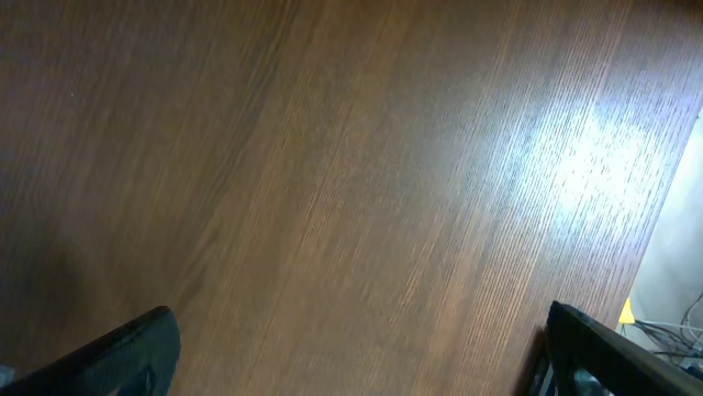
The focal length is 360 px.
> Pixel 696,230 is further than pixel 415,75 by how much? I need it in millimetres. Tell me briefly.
Relative to pixel 415,75, pixel 696,230 is further back by 881 mm.
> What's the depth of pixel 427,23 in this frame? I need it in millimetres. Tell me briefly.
Pixel 427,23 appears at a camera distance of 330 mm.
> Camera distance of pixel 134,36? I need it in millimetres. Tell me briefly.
The camera sees pixel 134,36 at a depth of 333 mm.
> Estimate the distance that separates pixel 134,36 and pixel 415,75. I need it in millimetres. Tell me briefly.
Taking depth into account, pixel 134,36 and pixel 415,75 are 267 mm apart.
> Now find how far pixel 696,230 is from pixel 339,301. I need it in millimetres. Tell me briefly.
The actual distance between pixel 339,301 and pixel 696,230 is close to 1488 mm.
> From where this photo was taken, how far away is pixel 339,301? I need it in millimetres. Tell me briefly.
Pixel 339,301 is at a depth of 333 mm.
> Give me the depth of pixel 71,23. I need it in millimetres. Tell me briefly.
Pixel 71,23 has a depth from the camera of 333 mm.
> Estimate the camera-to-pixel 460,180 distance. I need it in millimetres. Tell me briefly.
The camera sees pixel 460,180 at a depth of 331 mm.
